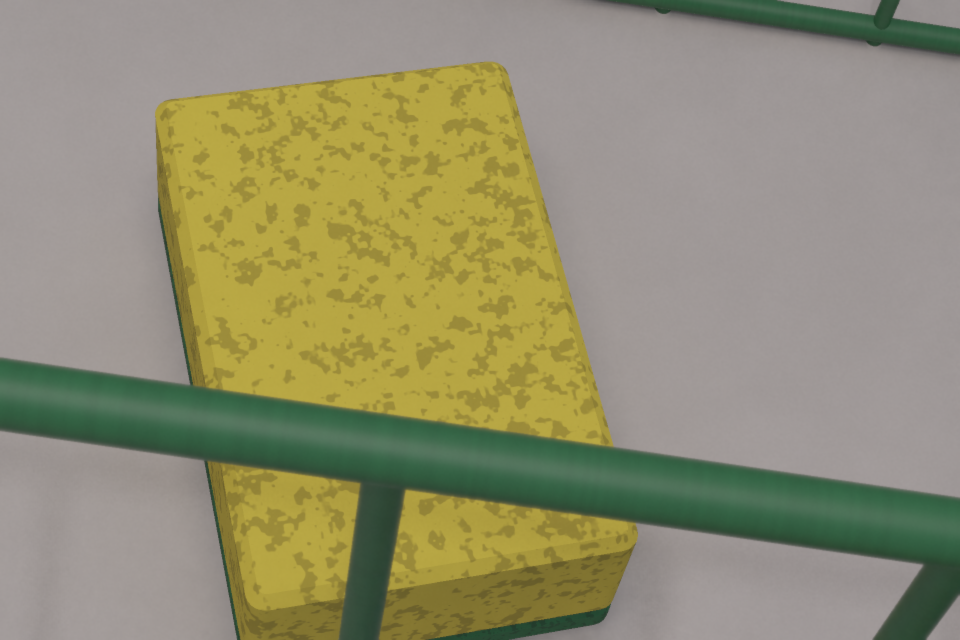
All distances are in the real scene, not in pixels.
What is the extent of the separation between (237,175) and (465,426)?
0.756 ft

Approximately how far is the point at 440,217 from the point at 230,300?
1.61 inches

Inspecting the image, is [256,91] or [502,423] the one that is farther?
[256,91]

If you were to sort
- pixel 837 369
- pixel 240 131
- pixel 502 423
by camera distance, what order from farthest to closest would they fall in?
1. pixel 837 369
2. pixel 240 131
3. pixel 502 423

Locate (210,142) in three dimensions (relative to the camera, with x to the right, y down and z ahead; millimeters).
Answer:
(-48, -32, 395)

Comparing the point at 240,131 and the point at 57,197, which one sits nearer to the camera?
the point at 240,131

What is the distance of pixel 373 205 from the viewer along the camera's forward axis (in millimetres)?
392

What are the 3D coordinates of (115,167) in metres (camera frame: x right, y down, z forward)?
(-0.071, -0.030, 0.431)

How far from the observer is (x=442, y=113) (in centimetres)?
40.3

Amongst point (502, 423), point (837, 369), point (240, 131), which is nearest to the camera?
point (502, 423)

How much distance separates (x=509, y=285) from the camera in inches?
15.22

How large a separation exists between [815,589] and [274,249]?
0.379 ft

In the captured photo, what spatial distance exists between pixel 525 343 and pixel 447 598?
4.6cm

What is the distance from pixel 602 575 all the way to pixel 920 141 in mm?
135

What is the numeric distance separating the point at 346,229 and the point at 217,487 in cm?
5.0

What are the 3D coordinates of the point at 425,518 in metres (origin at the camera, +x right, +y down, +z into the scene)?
(-0.009, 0.032, 0.362)

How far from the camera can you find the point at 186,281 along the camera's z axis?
0.382 metres

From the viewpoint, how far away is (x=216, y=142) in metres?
0.395

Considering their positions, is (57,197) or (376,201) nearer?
(376,201)

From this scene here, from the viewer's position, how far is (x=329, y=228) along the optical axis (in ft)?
1.274

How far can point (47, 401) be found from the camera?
16.4 centimetres

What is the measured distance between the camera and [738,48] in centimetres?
46.3

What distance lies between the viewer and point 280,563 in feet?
1.166
